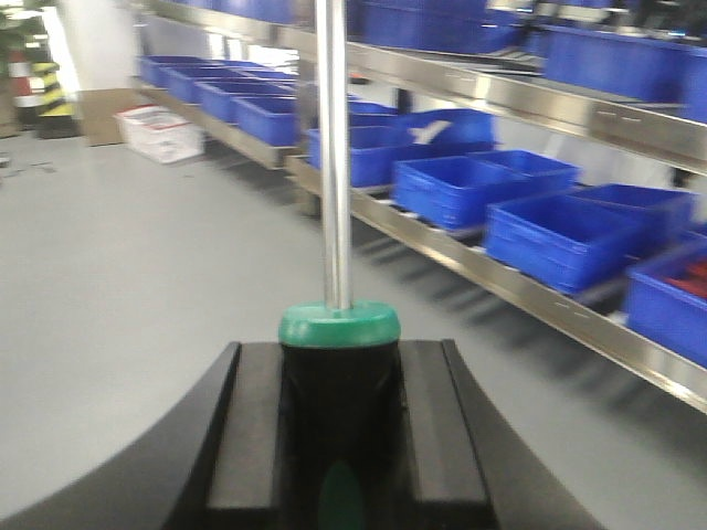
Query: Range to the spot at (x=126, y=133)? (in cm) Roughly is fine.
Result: About 352 centimetres from the camera.
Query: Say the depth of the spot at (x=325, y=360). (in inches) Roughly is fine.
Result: Roughly 4 inches from the viewpoint.
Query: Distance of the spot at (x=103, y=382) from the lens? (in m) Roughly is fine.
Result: Its depth is about 1.70 metres.
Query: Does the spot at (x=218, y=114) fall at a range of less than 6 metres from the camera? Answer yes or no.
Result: yes
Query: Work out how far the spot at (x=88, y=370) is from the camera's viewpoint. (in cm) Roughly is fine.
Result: I'd estimate 175 centimetres.
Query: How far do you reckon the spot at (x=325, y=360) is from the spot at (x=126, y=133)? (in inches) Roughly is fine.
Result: About 148 inches.
